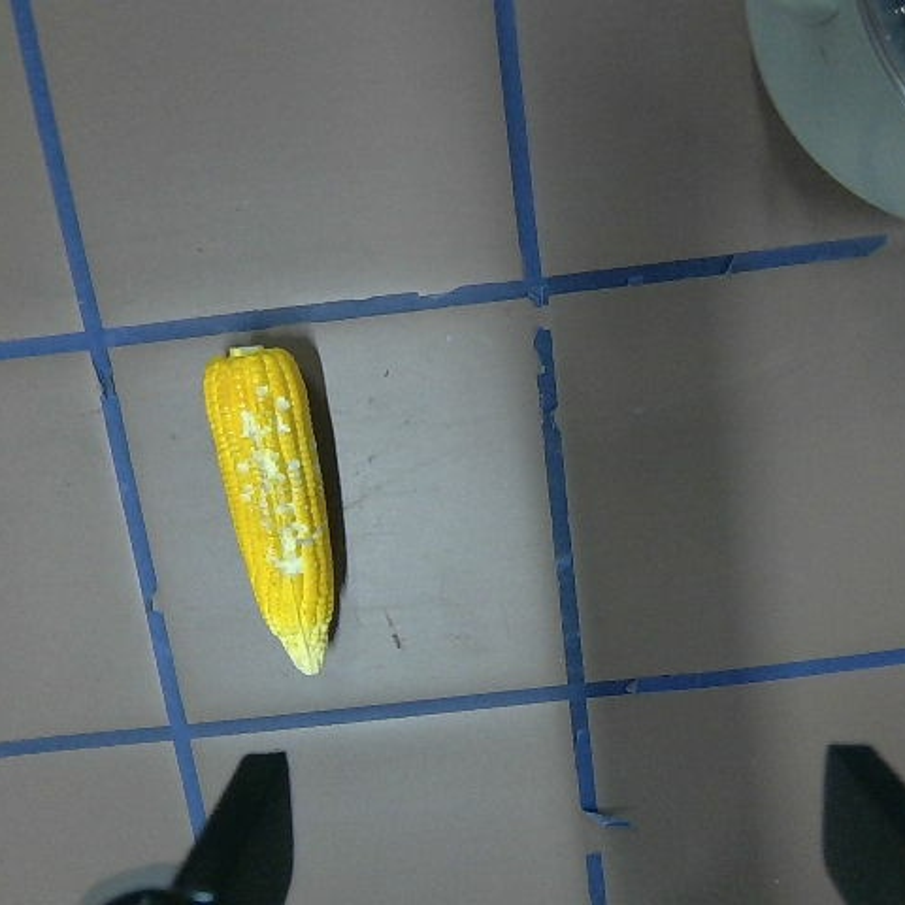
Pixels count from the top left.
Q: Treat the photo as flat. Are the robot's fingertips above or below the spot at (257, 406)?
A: below
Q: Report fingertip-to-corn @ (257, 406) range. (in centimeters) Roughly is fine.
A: 31cm
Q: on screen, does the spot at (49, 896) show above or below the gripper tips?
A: below
